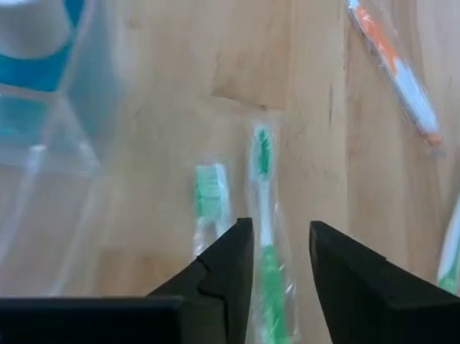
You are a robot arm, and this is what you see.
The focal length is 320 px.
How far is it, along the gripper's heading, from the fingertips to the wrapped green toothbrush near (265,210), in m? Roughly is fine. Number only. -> 0.07
